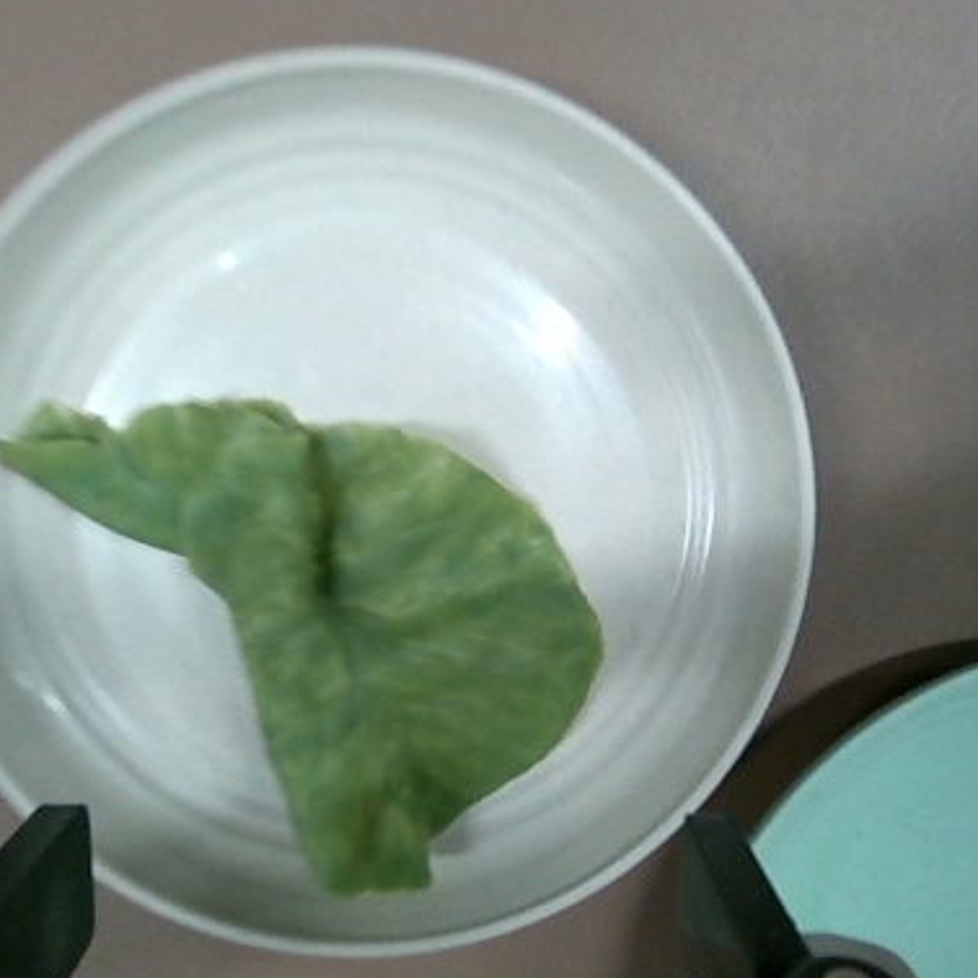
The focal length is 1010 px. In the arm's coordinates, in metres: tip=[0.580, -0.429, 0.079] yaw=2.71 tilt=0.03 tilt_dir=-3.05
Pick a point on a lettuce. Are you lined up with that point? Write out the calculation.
Lettuce: pixel (366, 627)
Spot straight below the gripper: (398, 733)
Error right in the picture ~ -0.007 m
Error up in the picture ~ 0.024 m
Picture right, in the arm's axes = (cos(yaw), sin(yaw)) = (cos(2.71), sin(2.71)) = (-0.908, 0.418)
Picture up, in the arm's axes = (-sin(yaw), cos(yaw)) = (-0.418, -0.908)
Move = error right * picture right + error up * picture up = -0.007 * (-0.908, 0.418) + 0.024 * (-0.418, -0.908) = (-0.004, -0.025) m
Target = tip + move = (0.580, -0.429) + (-0.004, -0.025) = (0.576, -0.454) m
Distance to move = sqrt((-0.004)**2 + (-0.025)**2) = 0.025 m
Lined up (within 0.02 m)? 0.025 >= 0.02, so no
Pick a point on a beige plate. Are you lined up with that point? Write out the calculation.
Beige plate: pixel (391, 239)
Spot straight below the gripper: (398, 733)
Error right in the picture ~ 0.000 m
Error up in the picture ~ 0.113 m
Picture right, in the arm's axes = (cos(yaw), sin(yaw)) = (cos(2.71), sin(2.71)) = (-0.908, 0.418)
Picture up, in the arm's axes = (-sin(yaw), cos(yaw)) = (-0.418, -0.908)
Move = error right * picture right + error up * picture up = 0.000 * (-0.908, 0.418) + 0.113 * (-0.418, -0.908) = (-0.047, -0.103) m
Target = tip + move = (0.580, -0.429) + (-0.047, -0.103) = (0.533, -0.532) m
Distance to move = sqrt((-0.047)**2 + (-0.103)**2) = 0.113 m
Lined up (within 0.02 m)? 0.113 >= 0.02, so no
